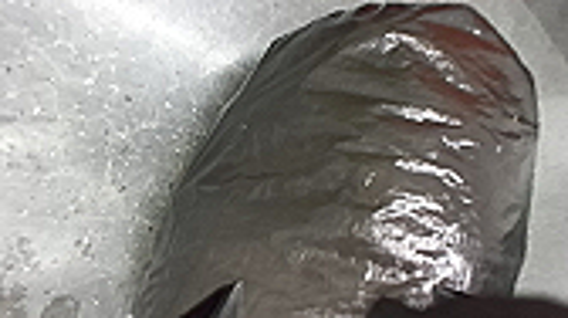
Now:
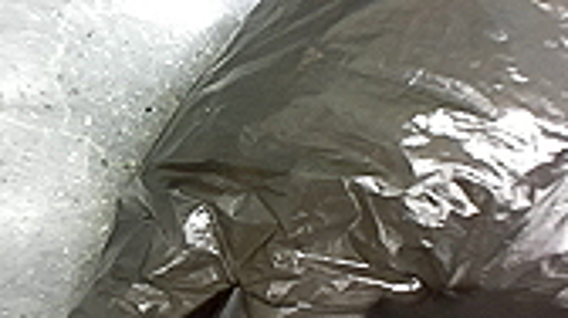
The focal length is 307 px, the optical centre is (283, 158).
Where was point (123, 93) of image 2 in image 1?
[155, 178]
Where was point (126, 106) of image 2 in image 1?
[159, 187]
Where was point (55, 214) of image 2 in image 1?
[129, 271]
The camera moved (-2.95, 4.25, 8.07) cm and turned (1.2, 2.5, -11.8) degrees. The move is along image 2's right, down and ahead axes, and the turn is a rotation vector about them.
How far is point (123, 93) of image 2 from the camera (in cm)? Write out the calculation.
Match in image 1: (155, 178)
Lens distortion: small
With the camera's turn undone = (155, 178) rotated by (-1.2, -2.5, 11.8) degrees = (137, 156)
Shift in y = 156 - 93 = 63 px
Pixels from centre = 156 - 158 = -2 px
Depth = (focal length * move down - pixels from centre * move ahead) / shift = (307 * 4.25 - (-2) * 8.07) / 63 = (1304.75 - (-16.14)) / 63 = 1320.89 / 63 = 21.0 cm
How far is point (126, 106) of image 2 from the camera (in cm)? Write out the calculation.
Match in image 1: (159, 187)
Lens distortion: small
With the camera's turn undone = (159, 187) rotated by (-1.2, -2.5, 11.8) degrees = (139, 166)
Shift in y = 166 - 106 = 60 px
Pixels from centre = 166 - 158 = 8 px
Depth = (focal length * move down - pixels from centre * move ahead) / shift = (307 * 4.25 - 8 * 8.07) / 60 = (1304.75 - 64.56) / 60 = 1240.19 / 60 = 20.7 cm
